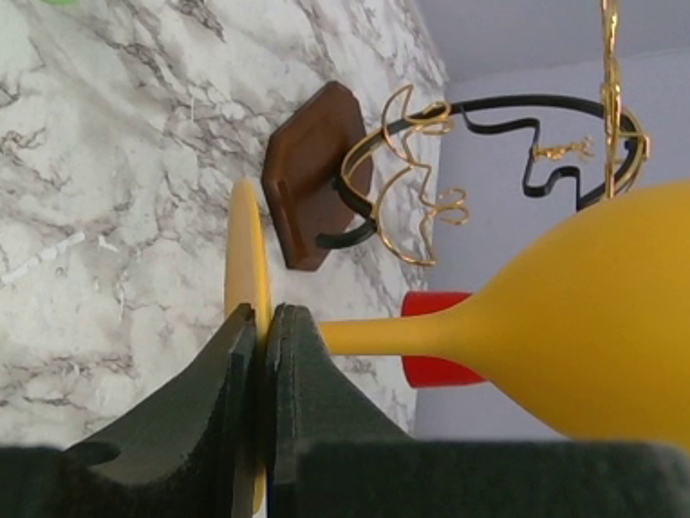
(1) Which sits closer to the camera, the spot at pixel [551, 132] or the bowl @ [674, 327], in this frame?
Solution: It's the bowl @ [674, 327].
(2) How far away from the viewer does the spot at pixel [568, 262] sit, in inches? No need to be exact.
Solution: Its depth is about 6 inches.
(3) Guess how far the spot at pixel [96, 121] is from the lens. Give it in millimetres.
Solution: It's roughly 417 millimetres from the lens.
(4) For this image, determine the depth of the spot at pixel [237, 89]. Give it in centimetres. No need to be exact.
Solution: It's roughly 56 centimetres from the lens.
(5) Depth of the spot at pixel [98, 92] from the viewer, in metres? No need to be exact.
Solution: About 0.42 metres from the camera.
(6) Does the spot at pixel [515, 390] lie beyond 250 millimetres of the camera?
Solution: no
